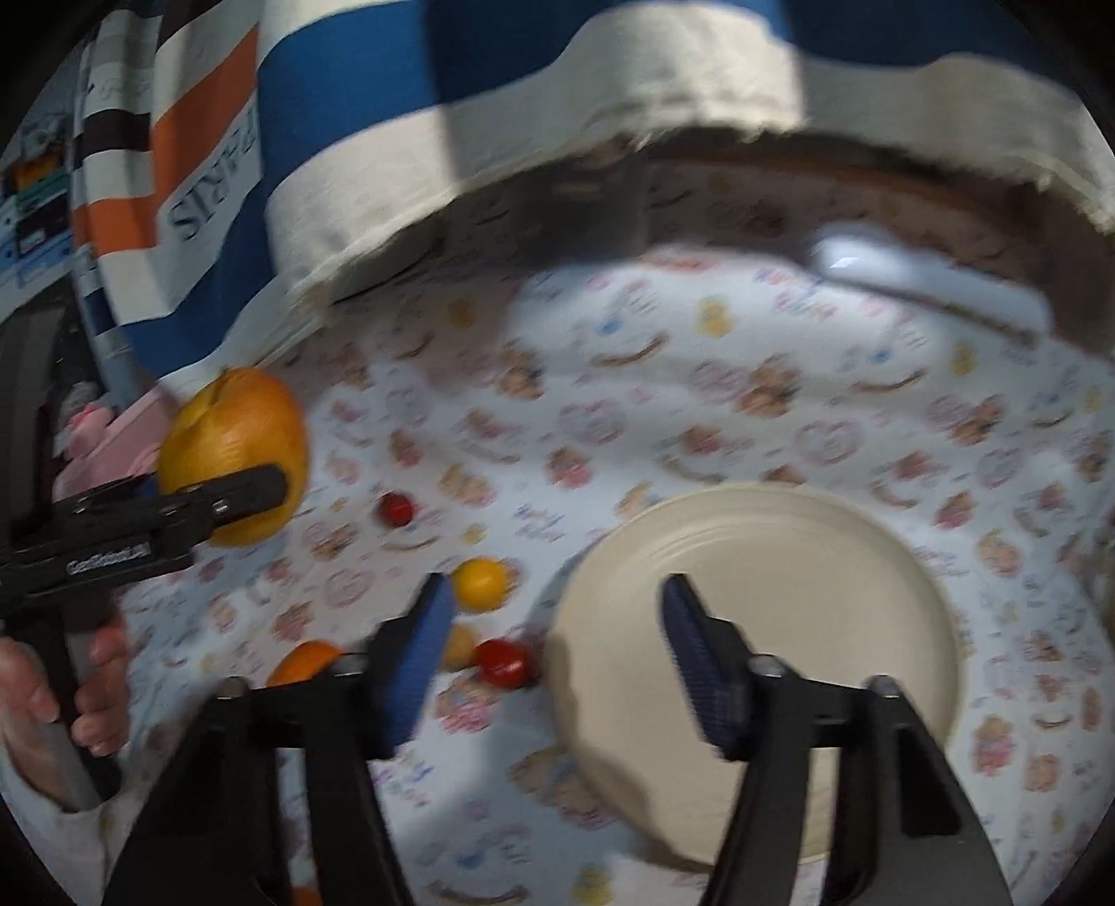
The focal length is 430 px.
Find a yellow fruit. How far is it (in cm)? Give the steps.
Pixel: (479, 584)
Endpoints: (479, 557), (491, 611)
Apparent span = sqrt((491 - 479)^2 + (611 - 557)^2) = 55 px
Real span: about 2.8 cm
Depth = focal length * real span / apparent span = 430 * 2.8 / 55 = 21.9 cm
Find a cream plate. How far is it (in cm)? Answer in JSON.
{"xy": [802, 593], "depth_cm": 18.4}
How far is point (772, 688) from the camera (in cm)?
6.6
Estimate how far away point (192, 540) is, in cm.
10.3
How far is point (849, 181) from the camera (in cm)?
19.7
